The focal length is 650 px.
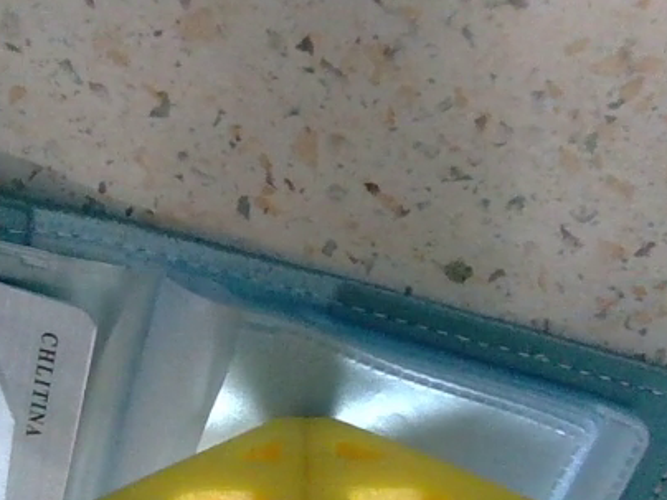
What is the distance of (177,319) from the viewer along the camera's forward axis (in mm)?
87

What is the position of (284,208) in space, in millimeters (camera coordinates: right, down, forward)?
(-7, -6, 88)

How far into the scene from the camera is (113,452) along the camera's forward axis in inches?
3.77

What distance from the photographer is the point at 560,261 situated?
0.299 feet

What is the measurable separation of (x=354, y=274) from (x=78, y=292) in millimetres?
38

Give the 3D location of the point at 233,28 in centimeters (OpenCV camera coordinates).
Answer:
(-1.2, -2.7, 7.8)

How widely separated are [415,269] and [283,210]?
0.80 inches

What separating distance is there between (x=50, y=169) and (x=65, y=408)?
0.034 meters

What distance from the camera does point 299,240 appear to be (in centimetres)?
8.9

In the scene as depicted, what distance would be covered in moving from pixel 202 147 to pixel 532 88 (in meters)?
0.043

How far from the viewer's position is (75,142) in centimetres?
8.4

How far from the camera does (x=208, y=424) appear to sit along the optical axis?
94 mm

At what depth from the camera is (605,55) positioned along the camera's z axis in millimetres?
80

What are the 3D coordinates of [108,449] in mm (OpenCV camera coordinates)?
(-33, 30, 96)

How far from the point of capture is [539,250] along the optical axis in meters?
0.090

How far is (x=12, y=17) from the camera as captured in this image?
0.077m

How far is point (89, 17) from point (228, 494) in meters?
0.059
